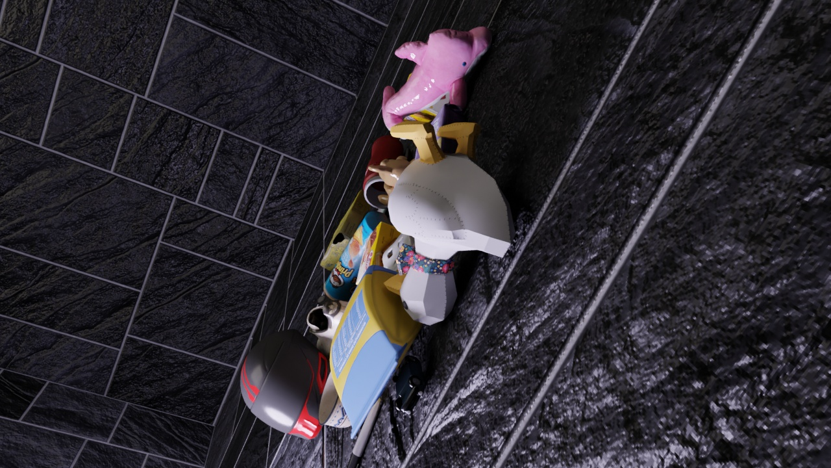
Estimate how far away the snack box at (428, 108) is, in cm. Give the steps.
Edges: (403, 119), (449, 92)
Physical span parallel to the image plane ≈ 11.6 cm
Apparent span = √((449 − 403)² + (119 − 92)²) = 53 px
Focal length ≈ 600 px
Distance from the camera = focal length × physical span / apparent span = 600 × 11.6 / 53 = 131.3 cm
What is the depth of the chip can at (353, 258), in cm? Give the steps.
Edges: (376, 211), (332, 299)
Physical span parallel to the image plane ≈ 21.1 cm
Apparent span = √((376 − 332)² + (299 − 211)²) = 98 px
Distance from the camera = focal length × physical span / apparent span = 600 × 21.1 / 98 = 129.2 cm
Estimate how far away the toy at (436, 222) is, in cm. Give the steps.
Edges: (412, 121), (440, 322)
Physical span parallel to the image plane ≈ 25.7 cm
Apparent span = √((440 − 412)² + (322 − 121)²) = 203 px
Distance from the camera = focal length × physical span / apparent span = 600 × 25.7 / 203 = 76.0 cm
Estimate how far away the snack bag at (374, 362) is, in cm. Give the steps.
Edges: (377, 265), (351, 437)
Physical span parallel to the image plane ≈ 25.2 cm
Apparent span = √((377 − 351)² + (437 − 265)²) = 174 px
Distance from the camera = focal length × physical span / apparent span = 600 × 25.2 / 174 = 86.9 cm
